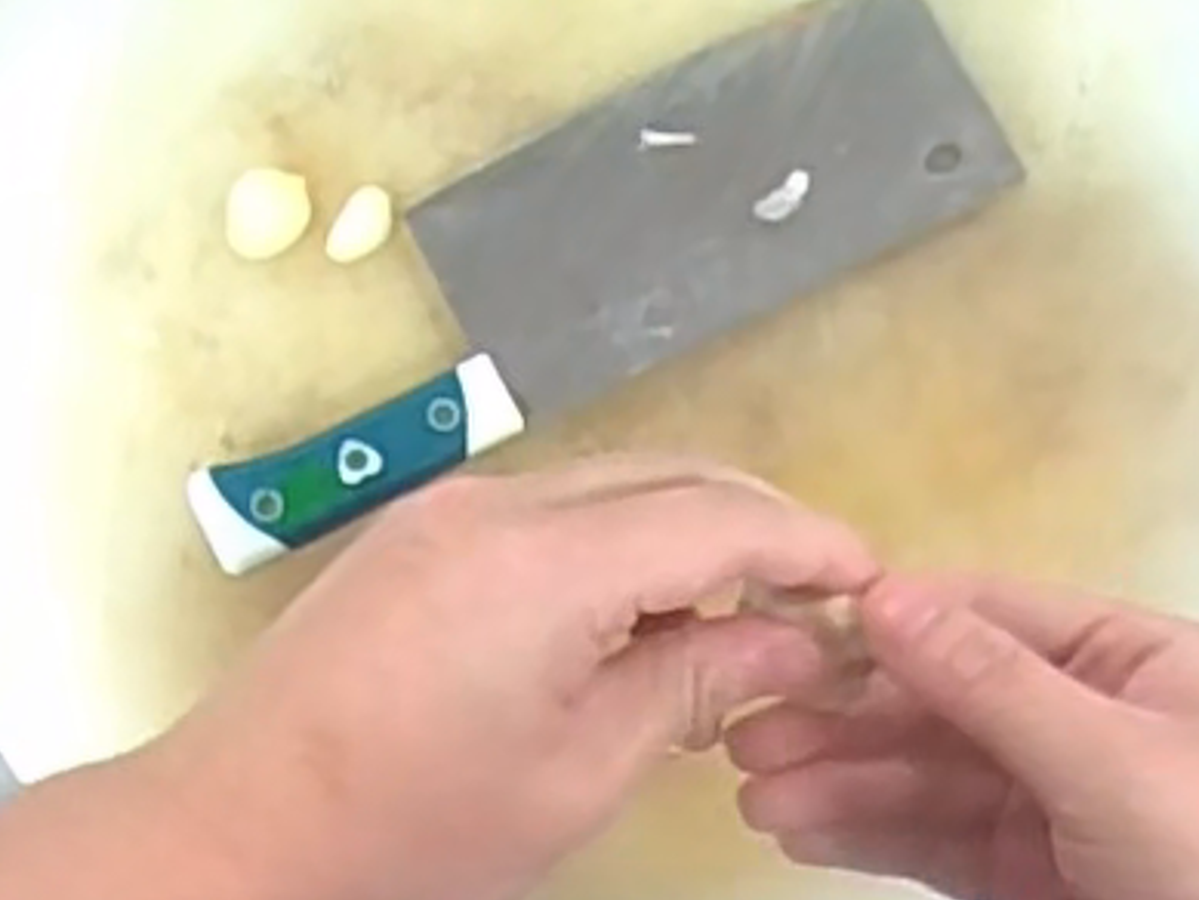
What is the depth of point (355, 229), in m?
0.565
